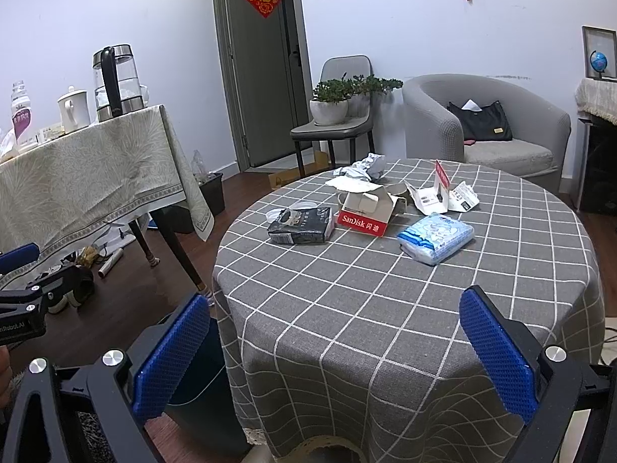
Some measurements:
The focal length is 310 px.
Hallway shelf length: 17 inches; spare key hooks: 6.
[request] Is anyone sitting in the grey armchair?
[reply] No, nobody is.
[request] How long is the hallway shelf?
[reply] 17 inches
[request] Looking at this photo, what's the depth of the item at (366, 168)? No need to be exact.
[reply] 495 mm
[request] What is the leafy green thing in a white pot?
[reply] A potted plant
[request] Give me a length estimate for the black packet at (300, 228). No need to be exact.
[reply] 80 mm
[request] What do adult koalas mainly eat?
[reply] Eucalyptus leaves
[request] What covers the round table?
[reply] A grey checked tablecloth
